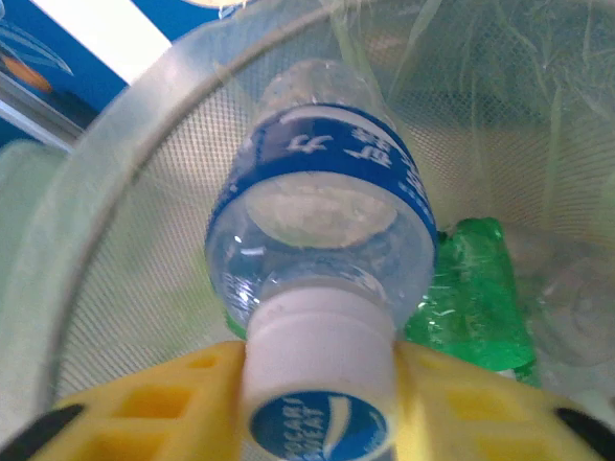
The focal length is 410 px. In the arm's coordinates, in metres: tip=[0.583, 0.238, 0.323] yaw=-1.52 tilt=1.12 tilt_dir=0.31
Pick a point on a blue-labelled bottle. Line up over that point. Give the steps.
Blue-labelled bottle: pixel (320, 240)
Spot straight below the gripper: (318, 362)
Error right in the picture ≈ 0.008 m
Error up in the picture ≈ 0.023 m
Picture right, in the arm's axes = (cos(yaw), sin(yaw)) = (cos(-1.52), sin(-1.52)) = (0.051, -0.999)
Picture up, in the arm's axes = (-sin(yaw), cos(yaw)) = (0.999, 0.051)
Move = error right * picture right + error up * picture up = 0.008 * (0.051, -0.999) + 0.023 * (0.999, 0.051) = (0.023, -0.007) m
Goal = tip + move = (0.583, 0.238) + (0.023, -0.007) = (0.606, 0.231) m
Distance to move = sqrt(0.023^2 + (-0.007)^2) = 0.024 m
Lined up before moving (within 0.02 m)? 0.024 >= 0.02, so no
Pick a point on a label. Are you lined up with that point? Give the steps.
Label: pixel (304, 427)
Spot straight below the gripper: (318, 362)
Error right in the picture ≈ 0.003 m
Error up in the picture ≈ -0.015 m
Picture right, in the arm's axes = (cos(yaw), sin(yaw)) = (cos(-1.52), sin(-1.52)) = (0.051, -0.999)
Picture up, in the arm's axes = (-sin(yaw), cos(yaw)) = (0.999, 0.051)
Move = error right * picture right + error up * picture up = 0.003 * (0.051, -0.999) + (-0.015) * (0.999, 0.051) = (-0.015, -0.004) m
Goal = tip + move = (0.583, 0.238) + (-0.015, -0.004) = (0.568, 0.234) m
Distance to move = sqrt((-0.015)^2 + (-0.004)^2) = 0.016 m
Lined up (within 0.02 m)? 0.016 < 0.02, so yes
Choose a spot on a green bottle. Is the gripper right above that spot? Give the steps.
Green bottle: pixel (467, 319)
Spot straight below the gripper: (318, 362)
Error right in the picture ≈ 0.020 m
Error up in the picture ≈ 0.040 m
Picture right, in the arm's axes = (cos(yaw), sin(yaw)) = (cos(-1.52), sin(-1.52)) = (0.051, -0.999)
Picture up, in the arm's axes = (-sin(yaw), cos(yaw)) = (0.999, 0.051)
Move = error right * picture right + error up * picture up = 0.020 * (0.051, -0.999) + 0.040 * (0.999, 0.051) = (0.041, -0.018) m
Goal = tip + move = (0.583, 0.238) + (0.041, -0.018) = (0.624, 0.220) m
Distance to move = sqrt(0.041^2 + (-0.018)^2) = 0.045 m
Lined up (within 0.02 m)? 0.045 >= 0.02, so no
